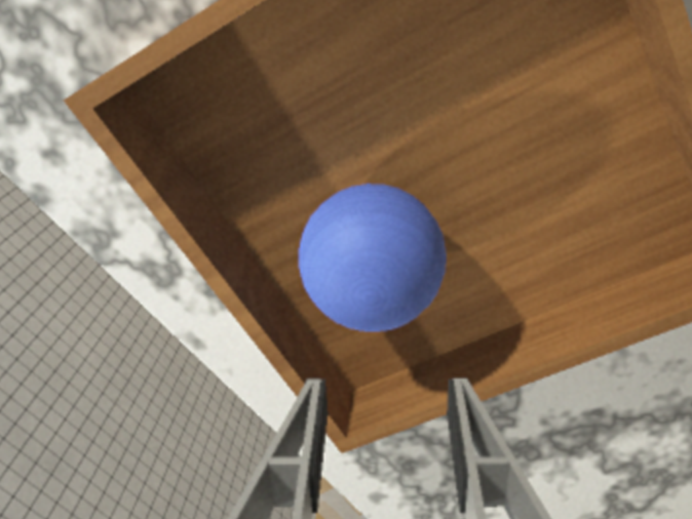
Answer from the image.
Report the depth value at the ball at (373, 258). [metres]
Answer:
0.206m
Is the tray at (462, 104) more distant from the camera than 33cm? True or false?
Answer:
false
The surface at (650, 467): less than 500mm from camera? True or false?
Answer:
true
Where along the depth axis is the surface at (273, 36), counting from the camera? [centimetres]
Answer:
22.3cm
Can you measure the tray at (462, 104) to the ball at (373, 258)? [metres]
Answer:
0.074m
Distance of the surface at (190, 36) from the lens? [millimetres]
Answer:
195mm
